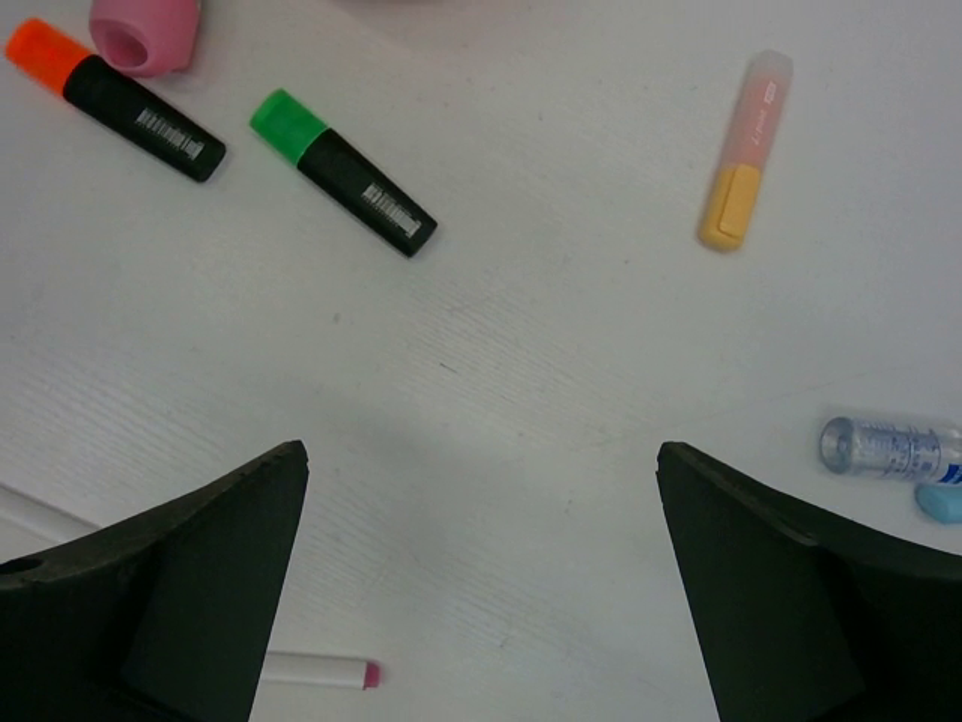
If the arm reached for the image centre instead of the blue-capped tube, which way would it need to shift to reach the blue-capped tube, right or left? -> right
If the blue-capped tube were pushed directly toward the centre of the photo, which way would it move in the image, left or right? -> left
